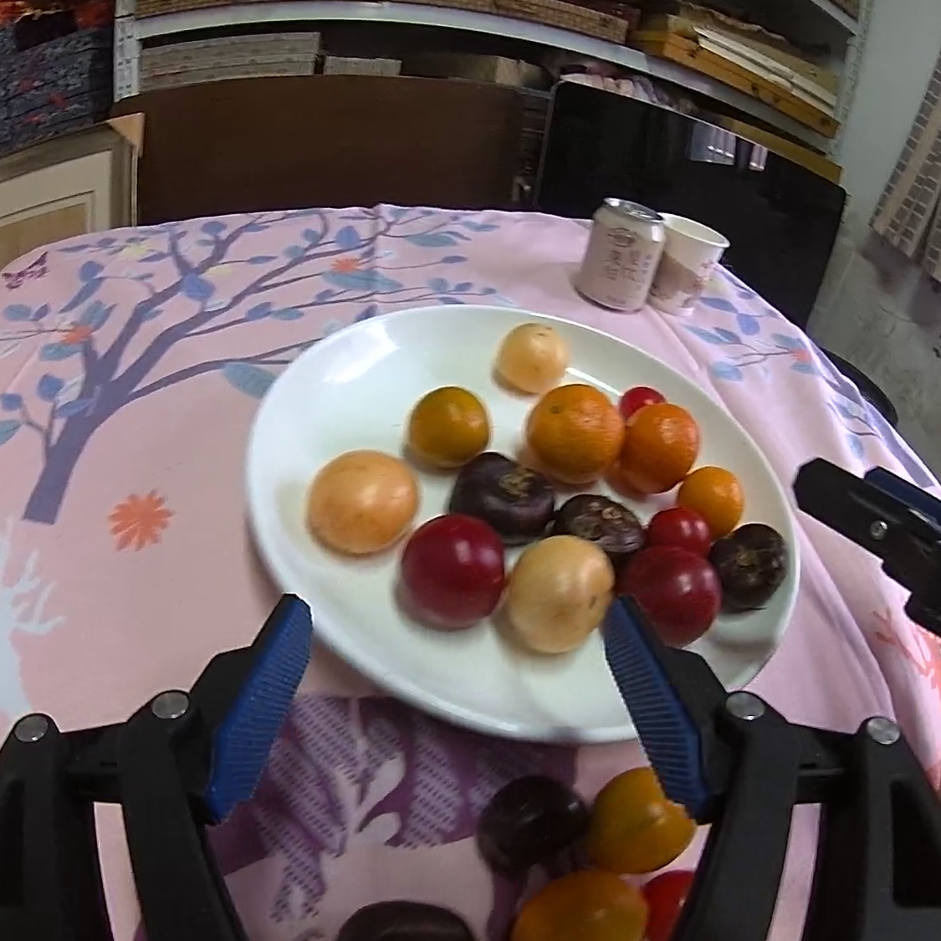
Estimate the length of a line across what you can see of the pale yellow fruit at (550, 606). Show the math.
True size ≈ 4.2 cm
Opposite edges: (529, 650), (584, 540)
Size in pixels = sqrt((584 - 529)^2 + (650 - 540)^2) = 123 px
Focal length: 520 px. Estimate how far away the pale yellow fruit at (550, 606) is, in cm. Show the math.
Distance = focal length * true size / size in pixels = 520 * 4.2 / 123 = 17.8 cm
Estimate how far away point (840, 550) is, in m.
0.242
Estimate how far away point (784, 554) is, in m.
0.186
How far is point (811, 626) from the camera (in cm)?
20.9
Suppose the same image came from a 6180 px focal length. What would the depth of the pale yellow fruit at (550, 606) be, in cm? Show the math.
Distance = focal length * true size / size in pixels = 6180 * 4.2 / 123 = 211.0 cm
